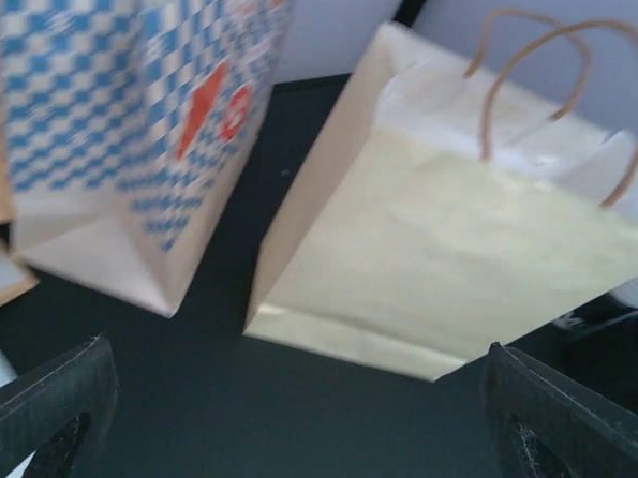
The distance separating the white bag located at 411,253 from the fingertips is 0.191 metres.
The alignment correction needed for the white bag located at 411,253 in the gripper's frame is 0.070 metres right and 0.064 metres down.
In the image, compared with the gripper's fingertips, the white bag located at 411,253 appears higher.
